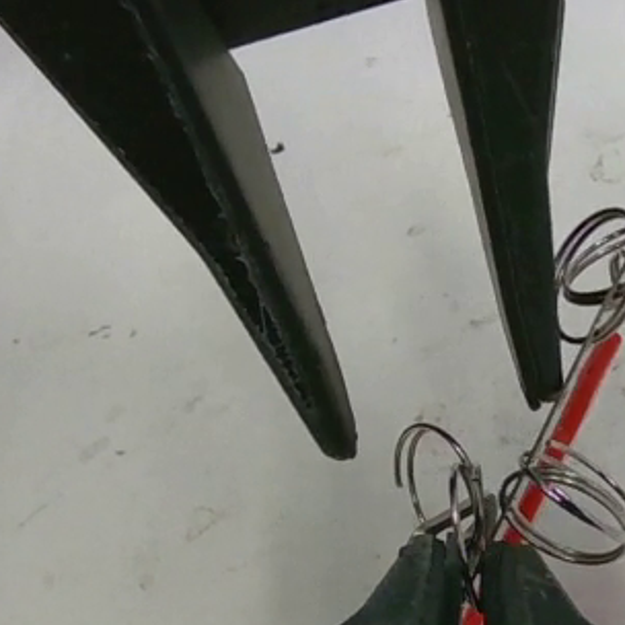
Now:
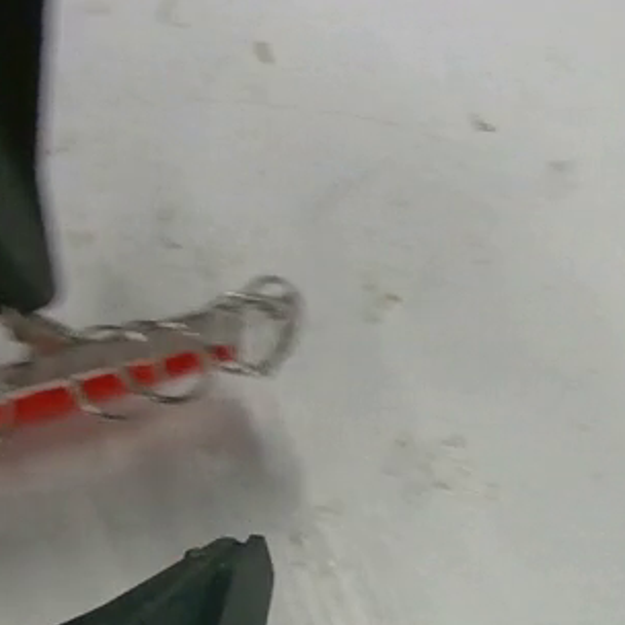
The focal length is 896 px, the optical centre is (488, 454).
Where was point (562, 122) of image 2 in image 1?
out of view
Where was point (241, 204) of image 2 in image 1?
out of view
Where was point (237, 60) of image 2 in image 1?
out of view
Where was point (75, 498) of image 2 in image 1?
out of view
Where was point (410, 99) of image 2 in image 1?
out of view
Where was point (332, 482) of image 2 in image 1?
out of view
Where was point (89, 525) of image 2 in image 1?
out of view
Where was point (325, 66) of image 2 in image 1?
out of view
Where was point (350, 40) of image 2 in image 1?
out of view
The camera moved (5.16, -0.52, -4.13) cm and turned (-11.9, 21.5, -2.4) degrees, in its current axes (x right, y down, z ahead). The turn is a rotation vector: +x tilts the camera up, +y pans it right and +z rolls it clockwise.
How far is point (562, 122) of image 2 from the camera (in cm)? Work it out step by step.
In image 1: out of view, so can't triangulate
Estimated depth ≈ 36.9 cm
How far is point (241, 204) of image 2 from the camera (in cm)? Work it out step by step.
In image 1: out of view, so can't triangulate
Estimated depth ≈ 32.6 cm
